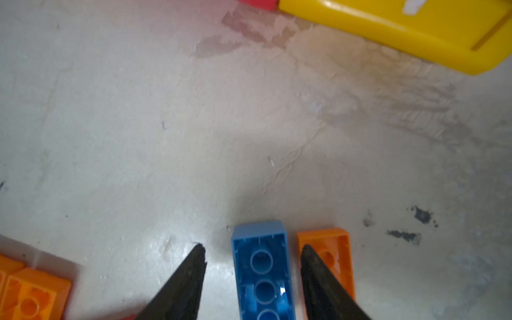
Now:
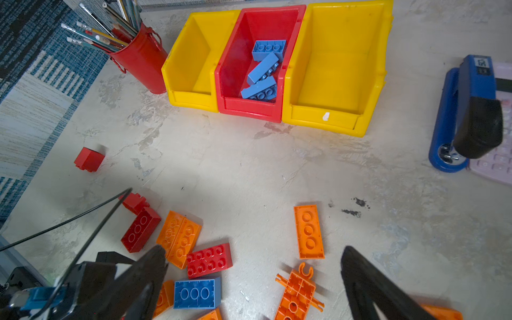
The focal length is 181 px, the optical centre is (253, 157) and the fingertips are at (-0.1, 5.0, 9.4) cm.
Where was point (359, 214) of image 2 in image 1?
[417, 239]
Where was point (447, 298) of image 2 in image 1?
out of view
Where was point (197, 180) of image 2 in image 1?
[45, 164]
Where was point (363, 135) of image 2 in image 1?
[486, 70]
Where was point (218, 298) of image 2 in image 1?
out of view
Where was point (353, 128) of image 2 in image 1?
[475, 47]
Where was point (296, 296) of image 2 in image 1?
out of view
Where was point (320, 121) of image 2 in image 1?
[393, 14]
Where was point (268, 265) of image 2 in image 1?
out of view
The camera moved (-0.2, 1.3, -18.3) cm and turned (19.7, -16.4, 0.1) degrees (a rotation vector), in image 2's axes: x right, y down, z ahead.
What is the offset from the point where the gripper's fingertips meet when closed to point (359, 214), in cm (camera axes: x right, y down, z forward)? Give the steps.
In image 1: (417, 239)
Lens distortion: small
With the camera's turn undone = (417, 239) rotated by (-19.7, 16.4, -0.1) degrees = (660, 415)
Shift in x = 660 − 359 = 301 px
Pixels from centre = 660 − 253 = 407 px
Depth = (focal length × move right − pixels from centre × move ahead) / shift = (181 × (-0.2) − 407 × (-18.3)) / 301 = (-36.2 − (-7448.1)) / 301 = 7411.9 / 301 = 24.6 cm
Right of the camera ≈ 14.5 cm
Down from the camera ≈ 7.3 cm
From the fingertips = (right, down, depth) − fingertips = (14.5, 7.3, 24.6) − (-0.1, 5.0, 9.4) = (14.6, 2.3, 15.2) cm
If I closed now, would that point be between the fingertips? no
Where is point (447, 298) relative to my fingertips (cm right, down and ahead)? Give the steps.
In image 1: out of view, so can't triangulate
Depth ≈ 19.8 cm
Right of the camera ≈ 21.4 cm
Down from the camera ≈ 14.5 cm
From the fingertips = (right, down, depth) − fingertips = (21.4, 14.5, 19.8) − (-0.1, 5.0, 9.4) = (21.5, 9.5, 10.4) cm
If I closed now, would that point be between the fingertips? no
